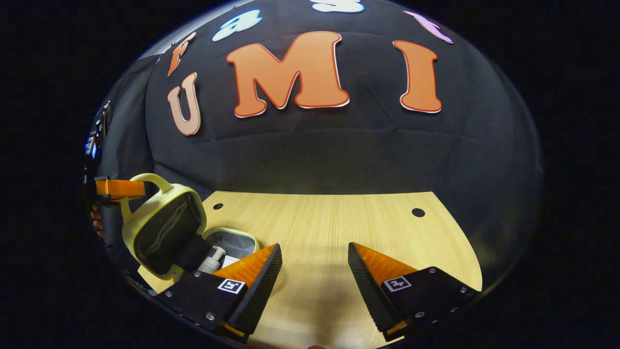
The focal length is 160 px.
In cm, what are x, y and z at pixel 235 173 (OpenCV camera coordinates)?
(-32.5, -8.2, 66.4)

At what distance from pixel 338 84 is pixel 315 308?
65.7 cm

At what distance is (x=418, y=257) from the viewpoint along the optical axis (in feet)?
1.076

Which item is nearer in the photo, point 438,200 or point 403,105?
point 403,105

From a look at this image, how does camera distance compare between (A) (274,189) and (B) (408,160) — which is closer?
(B) (408,160)

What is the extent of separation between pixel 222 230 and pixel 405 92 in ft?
2.401

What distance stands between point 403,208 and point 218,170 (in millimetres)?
815

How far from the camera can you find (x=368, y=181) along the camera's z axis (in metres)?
0.579

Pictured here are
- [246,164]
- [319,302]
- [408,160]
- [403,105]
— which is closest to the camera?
[319,302]

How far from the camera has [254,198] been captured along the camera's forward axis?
2.313ft

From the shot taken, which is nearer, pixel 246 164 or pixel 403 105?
pixel 403 105

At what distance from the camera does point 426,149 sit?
0.444 meters

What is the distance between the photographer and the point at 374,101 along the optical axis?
0.382 m

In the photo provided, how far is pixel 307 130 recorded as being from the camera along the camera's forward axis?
491 mm

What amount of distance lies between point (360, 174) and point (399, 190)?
19.4cm

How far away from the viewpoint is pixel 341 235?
0.464m

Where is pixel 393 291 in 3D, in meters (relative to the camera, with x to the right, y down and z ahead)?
(0.047, 0.063, 0.061)

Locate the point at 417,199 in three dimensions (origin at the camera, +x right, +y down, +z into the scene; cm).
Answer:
(45.5, 4.6, 55.1)

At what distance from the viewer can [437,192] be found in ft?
1.787

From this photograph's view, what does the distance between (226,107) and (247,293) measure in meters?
0.623

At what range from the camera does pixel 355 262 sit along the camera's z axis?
0.122m

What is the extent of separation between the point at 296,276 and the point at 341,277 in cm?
11.5

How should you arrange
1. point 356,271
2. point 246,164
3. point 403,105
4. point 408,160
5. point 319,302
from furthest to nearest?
point 246,164
point 408,160
point 403,105
point 319,302
point 356,271
